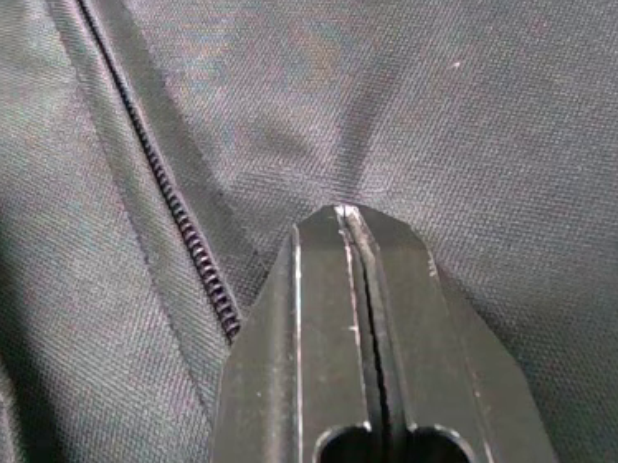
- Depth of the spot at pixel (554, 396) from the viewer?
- 8.8 cm.
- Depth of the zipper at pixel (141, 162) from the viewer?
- 11.6 cm.
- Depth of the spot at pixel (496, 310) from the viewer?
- 9.3 cm.
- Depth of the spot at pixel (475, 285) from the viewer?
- 9.4 cm.
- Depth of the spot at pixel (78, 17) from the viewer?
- 13.6 cm.
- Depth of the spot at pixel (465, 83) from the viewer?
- 10.6 cm.
